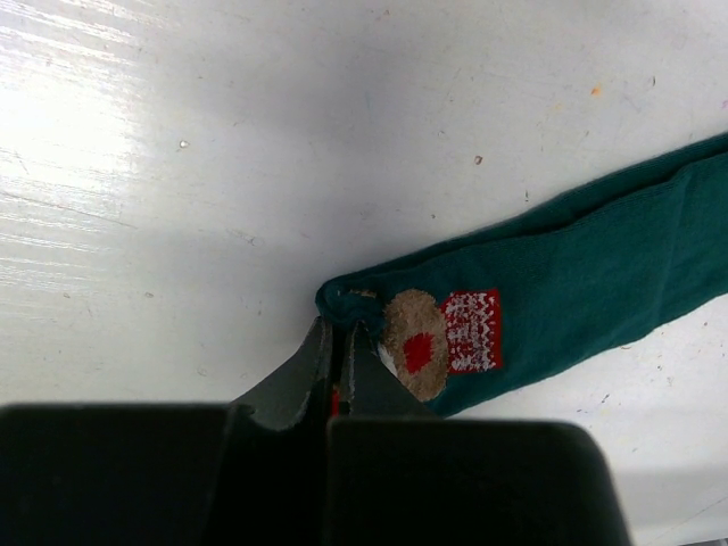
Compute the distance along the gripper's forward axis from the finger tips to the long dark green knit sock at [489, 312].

About 18 millimeters

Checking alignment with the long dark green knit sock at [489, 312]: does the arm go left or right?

Right

